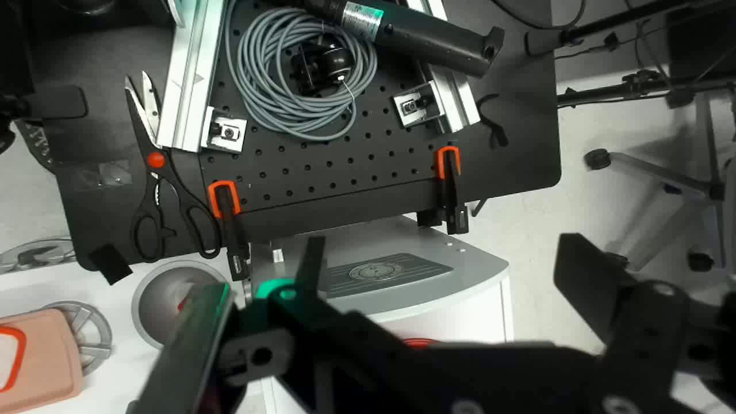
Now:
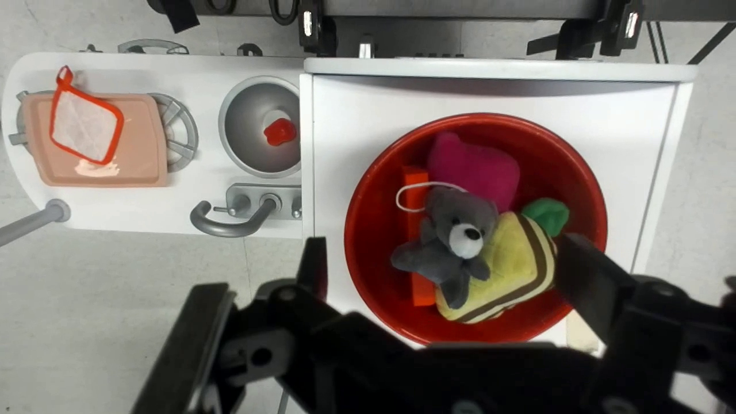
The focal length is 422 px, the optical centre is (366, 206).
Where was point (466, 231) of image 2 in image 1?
out of view
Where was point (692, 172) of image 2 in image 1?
[530, 235]
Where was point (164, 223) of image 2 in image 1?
out of view
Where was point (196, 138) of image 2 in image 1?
[110, 334]
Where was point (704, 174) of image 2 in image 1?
[538, 234]
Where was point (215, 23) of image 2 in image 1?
hidden
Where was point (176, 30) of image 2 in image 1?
[111, 283]
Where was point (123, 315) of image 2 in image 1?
out of view
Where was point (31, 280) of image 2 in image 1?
out of view
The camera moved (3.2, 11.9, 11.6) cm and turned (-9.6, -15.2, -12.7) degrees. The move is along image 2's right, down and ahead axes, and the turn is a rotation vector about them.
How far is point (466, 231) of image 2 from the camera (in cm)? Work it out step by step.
Same point in image 1: out of view, so can't triangulate
Depth ~ 22.8 cm
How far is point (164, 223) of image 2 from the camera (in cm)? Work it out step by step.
Same point in image 1: out of view, so can't triangulate
Depth ~ 73.5 cm
